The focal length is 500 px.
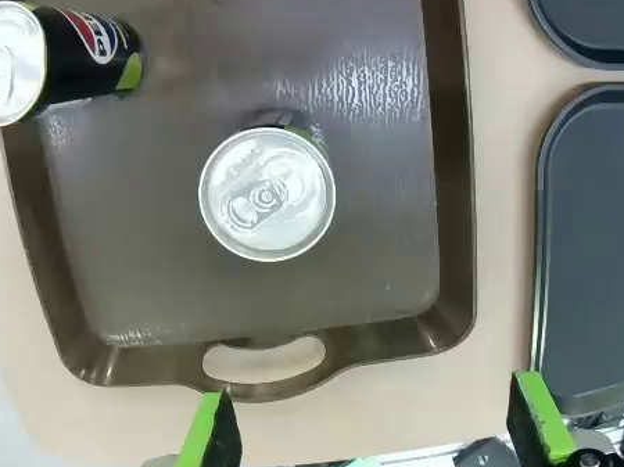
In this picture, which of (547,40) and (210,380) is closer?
(547,40)

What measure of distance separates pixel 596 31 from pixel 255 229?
25.8 centimetres

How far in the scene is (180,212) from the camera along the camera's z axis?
311 mm

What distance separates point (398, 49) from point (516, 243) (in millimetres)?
150

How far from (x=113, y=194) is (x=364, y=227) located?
0.533 ft

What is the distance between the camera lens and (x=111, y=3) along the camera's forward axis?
0.883ft

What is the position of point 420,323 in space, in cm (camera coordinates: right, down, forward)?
(7.3, 6.1, 33.1)

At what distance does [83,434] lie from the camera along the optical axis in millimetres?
372

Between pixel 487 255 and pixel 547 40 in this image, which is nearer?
pixel 547 40

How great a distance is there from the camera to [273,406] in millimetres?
358

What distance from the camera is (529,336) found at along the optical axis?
34.3 centimetres

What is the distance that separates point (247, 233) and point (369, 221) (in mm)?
137

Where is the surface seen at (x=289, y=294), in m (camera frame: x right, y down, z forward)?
(-0.015, 0.040, 0.329)

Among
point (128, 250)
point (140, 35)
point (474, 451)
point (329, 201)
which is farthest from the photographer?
point (474, 451)

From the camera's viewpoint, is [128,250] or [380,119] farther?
[128,250]

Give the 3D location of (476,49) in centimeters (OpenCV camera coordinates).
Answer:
(9.8, -11.3, 28.1)

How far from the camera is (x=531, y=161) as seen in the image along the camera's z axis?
0.993 feet

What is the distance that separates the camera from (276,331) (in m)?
0.337

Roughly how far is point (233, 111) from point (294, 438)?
245 mm

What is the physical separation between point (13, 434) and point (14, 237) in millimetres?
198

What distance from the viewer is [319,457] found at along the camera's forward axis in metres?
0.375

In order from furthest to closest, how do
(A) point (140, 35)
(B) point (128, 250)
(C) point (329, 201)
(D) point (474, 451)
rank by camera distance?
(D) point (474, 451) → (B) point (128, 250) → (A) point (140, 35) → (C) point (329, 201)

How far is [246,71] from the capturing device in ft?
0.932
